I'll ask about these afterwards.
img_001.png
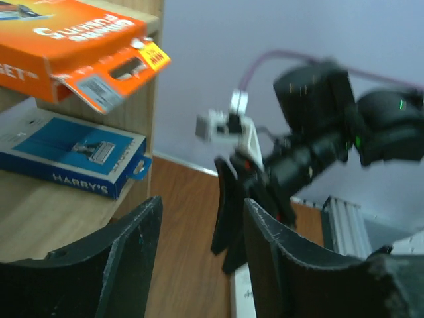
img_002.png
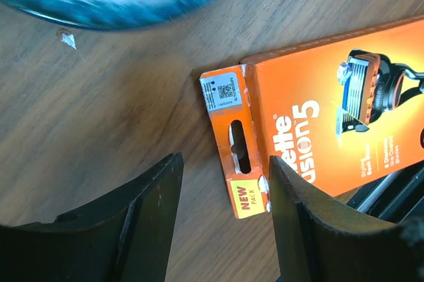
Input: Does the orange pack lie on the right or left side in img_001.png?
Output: Left.
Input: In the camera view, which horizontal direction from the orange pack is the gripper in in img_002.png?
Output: Left.
